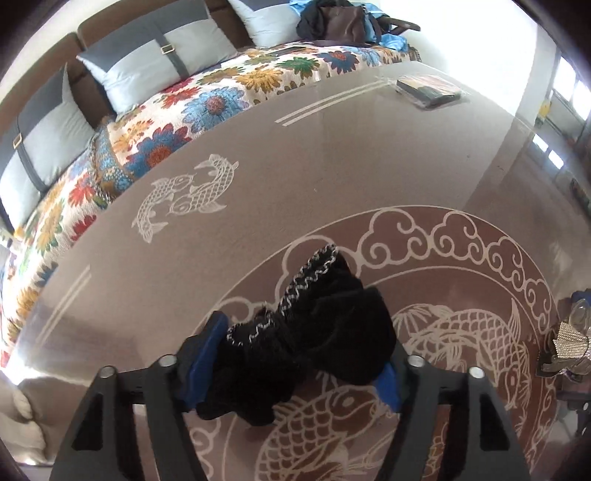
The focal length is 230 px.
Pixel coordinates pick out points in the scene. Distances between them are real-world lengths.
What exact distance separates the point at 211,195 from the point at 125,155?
432mm

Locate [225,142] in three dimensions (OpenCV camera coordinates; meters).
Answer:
(-0.069, -0.122, 0.216)

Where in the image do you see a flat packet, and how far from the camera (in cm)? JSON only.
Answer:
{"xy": [429, 91], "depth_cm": 23.4}

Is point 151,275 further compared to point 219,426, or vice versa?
point 151,275

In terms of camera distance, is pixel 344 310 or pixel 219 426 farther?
pixel 219 426

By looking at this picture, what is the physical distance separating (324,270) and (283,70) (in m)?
0.66

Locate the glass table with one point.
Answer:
[332,167]

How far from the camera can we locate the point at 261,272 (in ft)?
0.47

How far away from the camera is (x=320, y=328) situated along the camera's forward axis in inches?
3.30

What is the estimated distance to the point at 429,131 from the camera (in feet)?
0.65

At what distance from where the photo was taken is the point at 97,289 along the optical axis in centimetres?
15.4

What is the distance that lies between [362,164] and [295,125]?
0.302ft

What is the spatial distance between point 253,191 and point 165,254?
8.7cm

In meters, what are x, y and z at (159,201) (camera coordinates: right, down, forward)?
(-0.126, -0.053, 0.189)

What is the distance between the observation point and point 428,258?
0.14m

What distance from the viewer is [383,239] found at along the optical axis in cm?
14.5

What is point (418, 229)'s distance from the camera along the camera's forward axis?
0.478 ft

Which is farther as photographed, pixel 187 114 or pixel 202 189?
pixel 187 114

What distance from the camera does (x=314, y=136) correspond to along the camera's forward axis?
0.20 m
